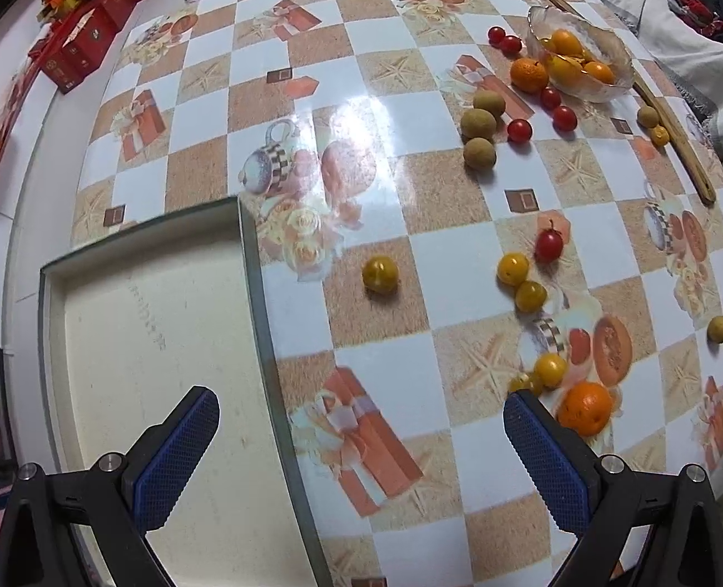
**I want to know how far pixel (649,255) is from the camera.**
8.5 inches

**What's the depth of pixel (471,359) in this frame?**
8.4 inches

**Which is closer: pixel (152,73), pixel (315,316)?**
pixel (315,316)

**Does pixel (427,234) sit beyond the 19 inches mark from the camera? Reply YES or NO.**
NO

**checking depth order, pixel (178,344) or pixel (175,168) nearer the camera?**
pixel (178,344)

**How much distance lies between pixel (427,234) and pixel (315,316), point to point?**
3.7 inches

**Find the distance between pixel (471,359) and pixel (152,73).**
17.8 inches

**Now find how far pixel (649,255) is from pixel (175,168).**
16.7 inches

